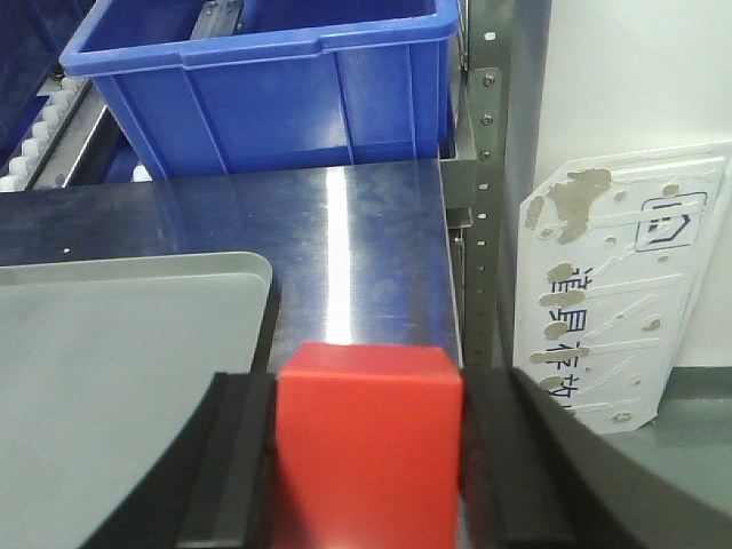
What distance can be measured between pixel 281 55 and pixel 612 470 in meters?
0.459

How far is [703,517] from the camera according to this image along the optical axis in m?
0.068

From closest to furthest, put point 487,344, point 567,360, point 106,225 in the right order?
point 106,225
point 487,344
point 567,360

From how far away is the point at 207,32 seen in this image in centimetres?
74.5

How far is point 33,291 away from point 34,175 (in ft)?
0.861

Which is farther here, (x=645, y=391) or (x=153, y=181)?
(x=645, y=391)

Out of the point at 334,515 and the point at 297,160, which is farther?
the point at 297,160

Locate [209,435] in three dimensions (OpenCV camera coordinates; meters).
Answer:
(-0.026, 0.029, 0.094)

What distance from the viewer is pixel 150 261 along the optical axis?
0.471m

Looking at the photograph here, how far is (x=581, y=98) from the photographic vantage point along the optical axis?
0.743 m

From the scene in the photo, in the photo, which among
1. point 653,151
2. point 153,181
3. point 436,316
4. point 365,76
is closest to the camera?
point 436,316

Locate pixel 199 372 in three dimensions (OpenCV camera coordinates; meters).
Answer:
(-0.114, 0.080, 0.393)

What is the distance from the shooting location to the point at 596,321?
1000 mm

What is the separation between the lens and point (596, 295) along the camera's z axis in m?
0.960

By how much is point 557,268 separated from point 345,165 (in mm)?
481

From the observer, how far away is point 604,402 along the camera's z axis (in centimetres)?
114.4

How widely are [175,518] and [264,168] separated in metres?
0.536

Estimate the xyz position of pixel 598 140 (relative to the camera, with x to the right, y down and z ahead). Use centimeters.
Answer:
(31.8, -15.9, 78.2)

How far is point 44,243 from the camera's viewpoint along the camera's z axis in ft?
1.784

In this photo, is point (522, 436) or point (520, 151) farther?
point (520, 151)

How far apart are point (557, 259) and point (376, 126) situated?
48.1 centimetres

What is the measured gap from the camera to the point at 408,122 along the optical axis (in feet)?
1.790

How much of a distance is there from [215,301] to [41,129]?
0.483m
